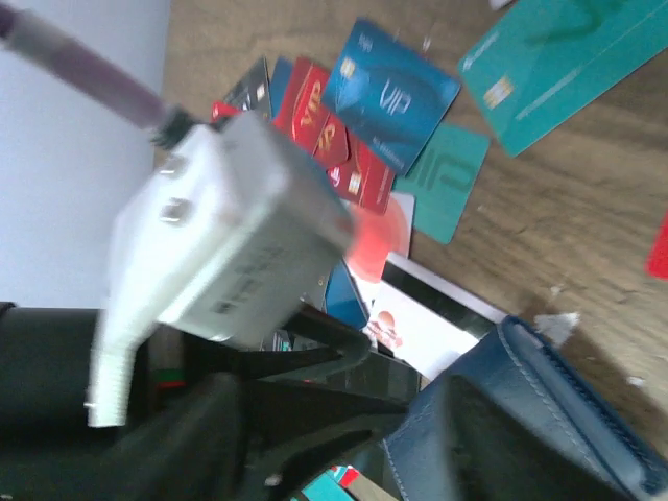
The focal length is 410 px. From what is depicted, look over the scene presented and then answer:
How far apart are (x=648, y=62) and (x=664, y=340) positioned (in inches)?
3.72

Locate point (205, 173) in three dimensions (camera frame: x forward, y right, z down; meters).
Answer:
(0.079, -0.025, -0.015)

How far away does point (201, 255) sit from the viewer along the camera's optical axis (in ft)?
0.257

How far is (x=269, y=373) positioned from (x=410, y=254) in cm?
9.7

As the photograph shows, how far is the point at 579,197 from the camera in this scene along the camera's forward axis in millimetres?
154

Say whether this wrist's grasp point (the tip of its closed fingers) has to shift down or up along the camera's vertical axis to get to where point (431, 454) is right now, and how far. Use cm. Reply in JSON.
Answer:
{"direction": "down", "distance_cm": 6.4}

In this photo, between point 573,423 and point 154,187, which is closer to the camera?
point 154,187

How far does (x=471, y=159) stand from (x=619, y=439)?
0.124 meters

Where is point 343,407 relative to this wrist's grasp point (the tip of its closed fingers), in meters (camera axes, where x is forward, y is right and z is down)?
(0.036, 0.002, 0.016)

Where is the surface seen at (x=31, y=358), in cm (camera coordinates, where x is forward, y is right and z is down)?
(10.3, -7.7, 2.8)

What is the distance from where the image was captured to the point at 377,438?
0.156 meters

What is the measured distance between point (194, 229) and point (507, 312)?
15.0 centimetres

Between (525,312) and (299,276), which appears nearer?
(299,276)

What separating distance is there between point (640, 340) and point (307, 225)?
0.442 ft

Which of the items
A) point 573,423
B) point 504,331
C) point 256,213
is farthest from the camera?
point 504,331

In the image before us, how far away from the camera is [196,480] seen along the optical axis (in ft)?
0.279

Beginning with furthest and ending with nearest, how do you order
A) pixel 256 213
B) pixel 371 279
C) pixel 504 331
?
pixel 371 279 → pixel 504 331 → pixel 256 213

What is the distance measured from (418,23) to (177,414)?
0.206 meters

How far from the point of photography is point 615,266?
14.7 centimetres

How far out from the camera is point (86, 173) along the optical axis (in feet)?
1.813

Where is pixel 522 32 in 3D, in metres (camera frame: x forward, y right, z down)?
(0.166, 0.078, -0.090)

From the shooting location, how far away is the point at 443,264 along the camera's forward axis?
0.204m

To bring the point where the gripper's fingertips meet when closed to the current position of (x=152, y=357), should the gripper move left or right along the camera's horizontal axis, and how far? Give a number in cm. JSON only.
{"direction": "left", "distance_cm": 5.1}

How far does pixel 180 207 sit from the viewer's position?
0.080 metres

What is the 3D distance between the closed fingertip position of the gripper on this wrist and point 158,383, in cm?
4.9

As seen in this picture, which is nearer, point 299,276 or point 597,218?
point 299,276

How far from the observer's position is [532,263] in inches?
6.69
